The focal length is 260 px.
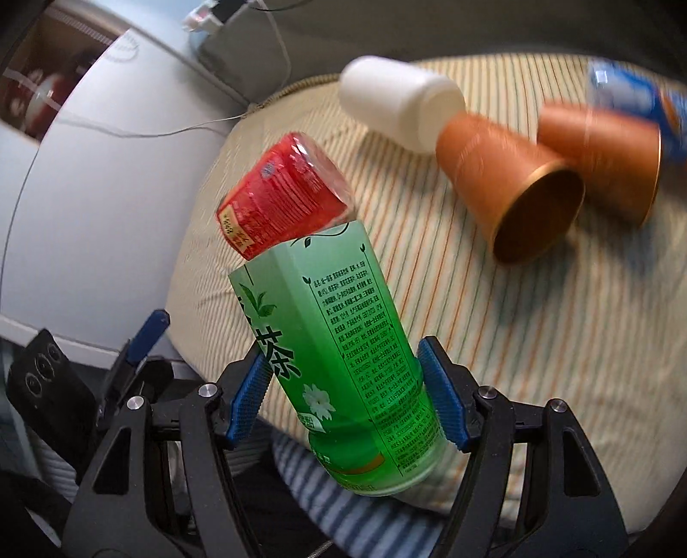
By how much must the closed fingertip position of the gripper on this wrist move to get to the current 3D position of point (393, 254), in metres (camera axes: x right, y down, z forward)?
(0.034, -0.049, 0.058)

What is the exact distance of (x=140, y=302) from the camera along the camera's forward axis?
416mm

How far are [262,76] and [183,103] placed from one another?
0.19 metres

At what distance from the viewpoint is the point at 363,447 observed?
7.8 centimetres

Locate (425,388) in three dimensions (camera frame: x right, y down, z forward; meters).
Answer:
(0.032, 0.047, 0.096)

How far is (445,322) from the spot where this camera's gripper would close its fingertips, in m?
0.06

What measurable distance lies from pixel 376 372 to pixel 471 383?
0.107 feet

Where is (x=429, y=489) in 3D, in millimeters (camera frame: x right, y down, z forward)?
(52, 134, 115)

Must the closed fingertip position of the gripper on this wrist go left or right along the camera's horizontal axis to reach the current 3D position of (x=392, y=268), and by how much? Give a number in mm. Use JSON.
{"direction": "right", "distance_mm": 32}

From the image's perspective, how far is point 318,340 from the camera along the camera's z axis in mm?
75

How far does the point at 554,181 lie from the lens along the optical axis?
0.11 metres

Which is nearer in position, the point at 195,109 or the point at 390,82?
the point at 390,82

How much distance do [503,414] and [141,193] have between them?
58.3cm

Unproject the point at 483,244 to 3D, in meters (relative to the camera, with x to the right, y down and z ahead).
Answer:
(0.089, -0.017, 0.153)

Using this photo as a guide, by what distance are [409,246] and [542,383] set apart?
0.417ft

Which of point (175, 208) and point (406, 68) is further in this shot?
point (175, 208)

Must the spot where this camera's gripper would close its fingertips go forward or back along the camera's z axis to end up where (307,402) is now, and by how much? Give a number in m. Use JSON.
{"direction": "back", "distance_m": 0.046}

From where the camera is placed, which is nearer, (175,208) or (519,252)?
(519,252)

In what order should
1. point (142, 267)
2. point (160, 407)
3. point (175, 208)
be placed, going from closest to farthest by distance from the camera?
point (160, 407), point (142, 267), point (175, 208)

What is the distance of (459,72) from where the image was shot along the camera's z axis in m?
0.21

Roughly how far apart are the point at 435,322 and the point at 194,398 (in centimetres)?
13.6

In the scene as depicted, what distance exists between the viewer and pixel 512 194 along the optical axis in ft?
0.30

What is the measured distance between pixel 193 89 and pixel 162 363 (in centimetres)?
55.3

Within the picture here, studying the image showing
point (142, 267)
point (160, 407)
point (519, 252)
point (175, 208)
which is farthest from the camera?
point (175, 208)

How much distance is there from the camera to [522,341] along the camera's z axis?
4.78 inches

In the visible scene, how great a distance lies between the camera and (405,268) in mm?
178

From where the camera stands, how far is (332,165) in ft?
0.64
